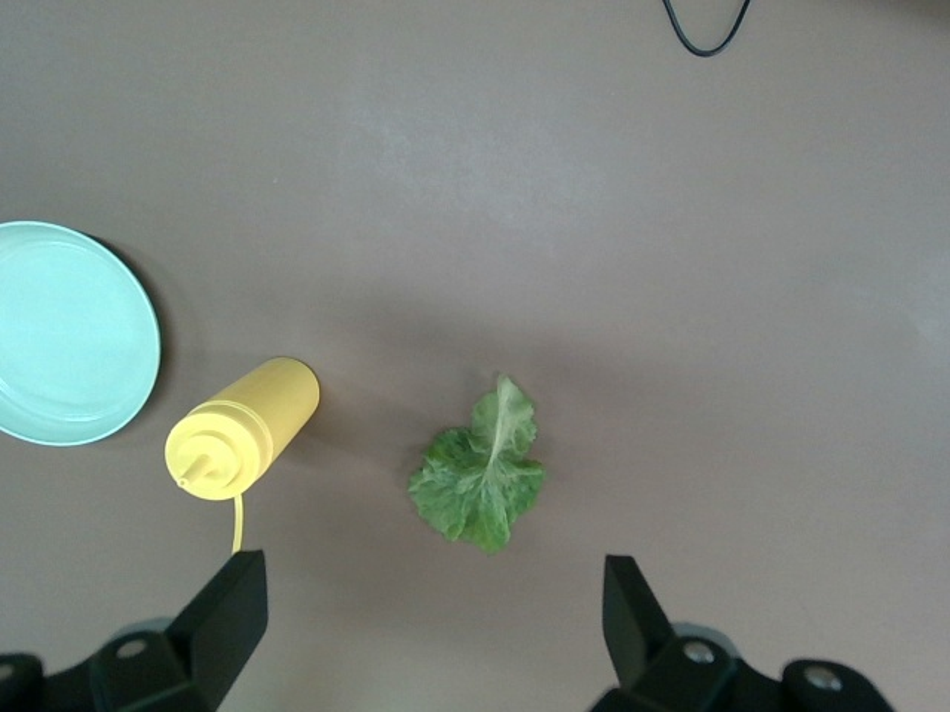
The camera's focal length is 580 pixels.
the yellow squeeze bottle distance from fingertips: 0.25 metres
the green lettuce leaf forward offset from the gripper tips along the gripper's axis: 0.36 metres
